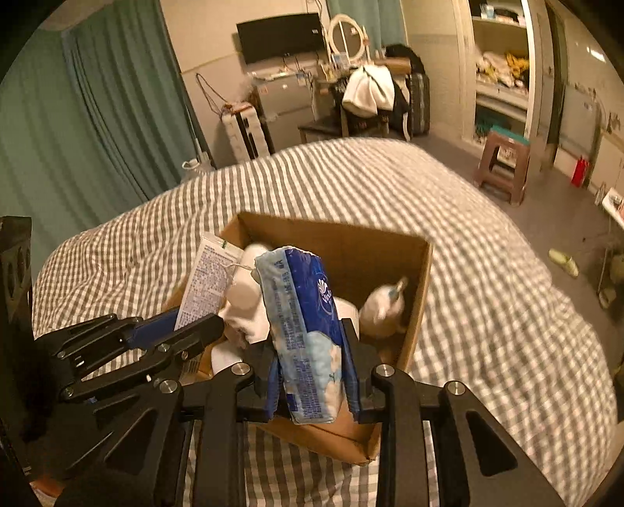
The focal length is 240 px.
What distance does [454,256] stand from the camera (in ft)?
0.972

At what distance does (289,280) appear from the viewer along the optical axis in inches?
3.46

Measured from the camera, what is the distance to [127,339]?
114 millimetres

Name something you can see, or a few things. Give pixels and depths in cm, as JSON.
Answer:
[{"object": "blue tissue pack", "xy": [304, 324], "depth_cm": 8.5}]

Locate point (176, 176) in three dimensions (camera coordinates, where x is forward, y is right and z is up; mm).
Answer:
(1976, -1327, 838)

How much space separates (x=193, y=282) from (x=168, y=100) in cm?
230.5

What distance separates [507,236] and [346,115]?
1161 millimetres

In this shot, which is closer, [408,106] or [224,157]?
[408,106]

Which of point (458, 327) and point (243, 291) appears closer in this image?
point (243, 291)

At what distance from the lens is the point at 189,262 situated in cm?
36.3

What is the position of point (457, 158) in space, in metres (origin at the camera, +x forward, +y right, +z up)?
(1.720, 1.293, 0.926)

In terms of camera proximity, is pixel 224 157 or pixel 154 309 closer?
pixel 154 309

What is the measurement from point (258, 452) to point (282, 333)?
0.681ft

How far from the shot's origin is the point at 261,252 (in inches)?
10.15

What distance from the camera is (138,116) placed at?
141.5cm

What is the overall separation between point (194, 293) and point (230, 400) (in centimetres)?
10.3

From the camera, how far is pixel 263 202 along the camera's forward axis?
0.434m

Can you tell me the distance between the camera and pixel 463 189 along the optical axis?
409 millimetres
